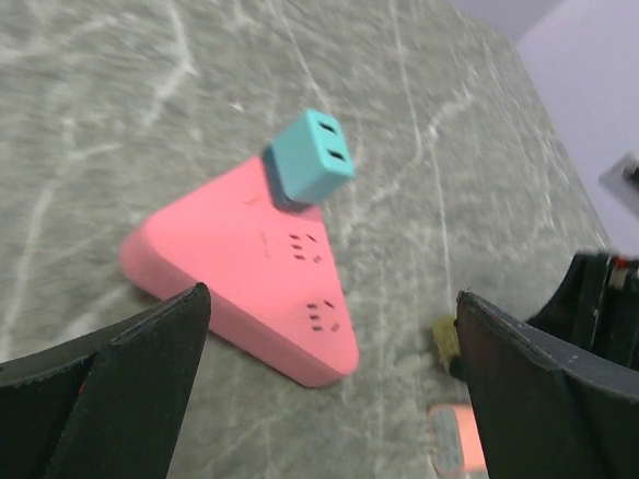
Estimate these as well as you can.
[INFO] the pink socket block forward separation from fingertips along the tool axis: 5.3 cm
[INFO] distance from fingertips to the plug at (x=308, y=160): 10.1 cm
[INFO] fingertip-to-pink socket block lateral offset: left by 3.8 cm
